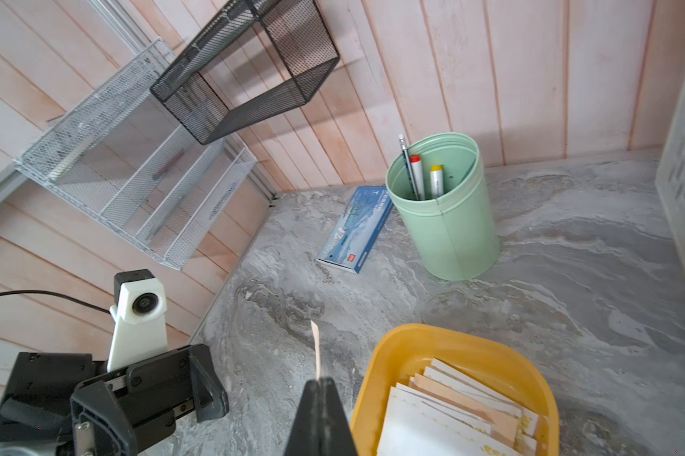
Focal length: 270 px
- Is the white perforated plastic file organizer at (119, 159)'s pixel x-coordinate less than half the image width?
= yes
- From the viewpoint of someone looking back toward the camera, is the mint-green round plastic cup on their right or left?
= left
- To drag a cursor across this photo from the mint-green round plastic cup to the blue-covered booklet, which way would you move the mouse, left or right?
= left
